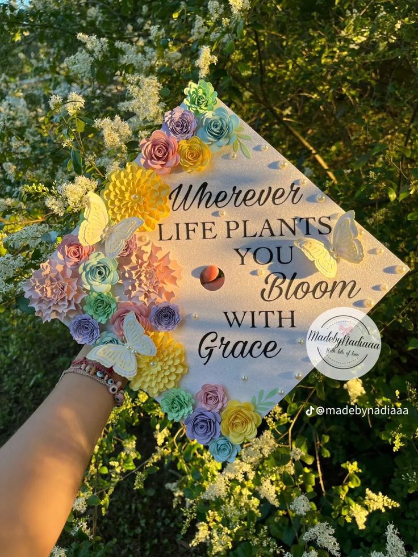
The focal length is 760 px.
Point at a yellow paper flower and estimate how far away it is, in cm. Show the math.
Pixel: (137, 195)
Endpoints: (108, 183), (169, 209)
Size in the image = √((169 - 108)² + (209 - 183)²) = 66 px
Physical size ≈ 6.7 cm
Distance = focal length × physical size / size in the image = 760 × 6.7 / 66 = 77.2 cm
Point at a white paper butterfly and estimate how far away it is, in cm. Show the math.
Pixel: (336, 247)
Endpoints: (311, 260), (358, 231)
Size in the image = √((358 - 311)² + (260 - 231)²) = 55 px
Physical size ≈ 5.2 cm
Distance = focal length × physical size / size in the image = 760 × 5.2 / 55 = 71.9 cm
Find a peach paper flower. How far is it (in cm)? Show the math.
Pixel: (54, 292)
Endpoints: (41, 263), (70, 319)
Size in the image = √((70 - 41)² + (319 - 263)²) = 63 px
Physical size ≈ 6.3 cm
Distance = focal length × physical size / size in the image = 760 × 6.3 / 63 = 76.0 cm
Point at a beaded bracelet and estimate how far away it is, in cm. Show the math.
Pixel: (98, 376)
Endpoints: (73, 361), (124, 392)
Size in the image = √((124 - 73)² + (392 - 361)²) = 60 px
Physical size ≈ 5.8 cm
Distance = focal length × physical size / size in the image = 760 × 5.8 / 60 = 73.5 cm
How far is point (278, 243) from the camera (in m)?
0.742
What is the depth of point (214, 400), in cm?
73.1
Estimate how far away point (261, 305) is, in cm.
74.4
